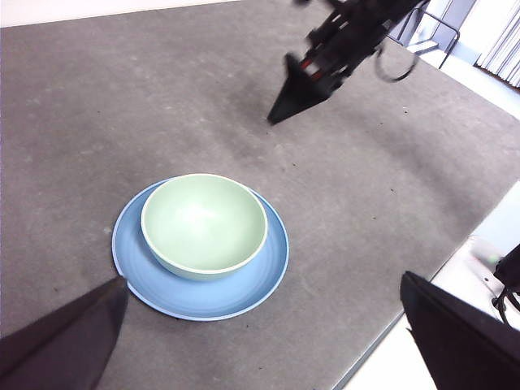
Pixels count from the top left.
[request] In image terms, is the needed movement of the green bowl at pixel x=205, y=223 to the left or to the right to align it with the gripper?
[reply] right
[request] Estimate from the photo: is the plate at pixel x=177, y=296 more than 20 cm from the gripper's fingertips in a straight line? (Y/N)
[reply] Y
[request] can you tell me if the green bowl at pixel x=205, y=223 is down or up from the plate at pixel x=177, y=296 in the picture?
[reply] up
